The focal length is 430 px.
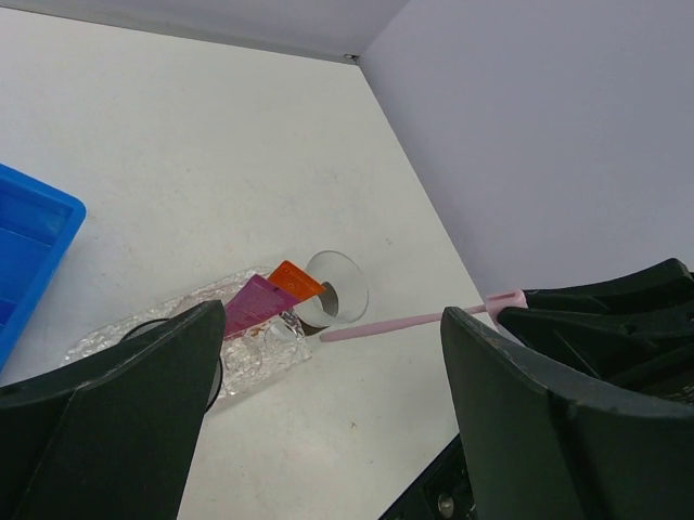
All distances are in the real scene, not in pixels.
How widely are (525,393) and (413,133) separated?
0.871 m

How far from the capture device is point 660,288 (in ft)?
0.931

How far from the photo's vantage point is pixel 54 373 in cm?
8.6

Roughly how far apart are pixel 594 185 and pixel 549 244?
12.3 cm

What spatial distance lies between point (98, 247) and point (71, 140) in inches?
5.01

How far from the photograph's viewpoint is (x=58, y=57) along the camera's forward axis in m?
0.479

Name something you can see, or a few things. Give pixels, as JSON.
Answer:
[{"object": "toothbrush", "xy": [401, 321]}]

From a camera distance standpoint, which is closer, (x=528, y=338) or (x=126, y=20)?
(x=528, y=338)

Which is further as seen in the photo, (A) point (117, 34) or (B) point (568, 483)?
(A) point (117, 34)

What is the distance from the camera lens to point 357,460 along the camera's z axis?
515 mm

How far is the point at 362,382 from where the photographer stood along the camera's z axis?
0.567 m

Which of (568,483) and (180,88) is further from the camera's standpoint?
(180,88)

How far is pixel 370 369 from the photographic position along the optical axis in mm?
584

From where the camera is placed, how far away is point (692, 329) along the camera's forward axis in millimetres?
247

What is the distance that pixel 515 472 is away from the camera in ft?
0.271

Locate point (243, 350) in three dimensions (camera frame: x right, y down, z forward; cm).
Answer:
(-11.3, 9.6, 47.7)

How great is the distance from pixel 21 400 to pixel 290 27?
820 mm

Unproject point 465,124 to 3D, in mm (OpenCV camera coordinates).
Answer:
(231, -269, 812)
